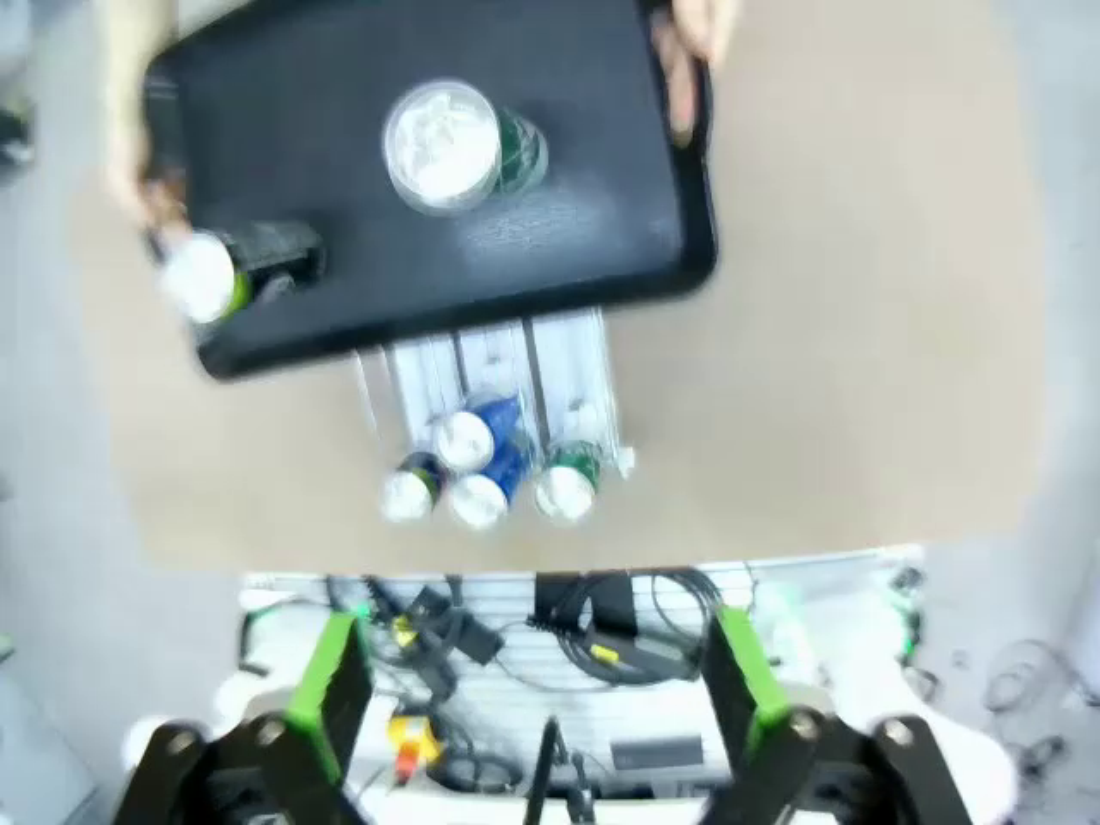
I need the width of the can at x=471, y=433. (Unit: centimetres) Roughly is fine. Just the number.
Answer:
4
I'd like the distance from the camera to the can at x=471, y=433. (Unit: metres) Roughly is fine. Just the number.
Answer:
0.49
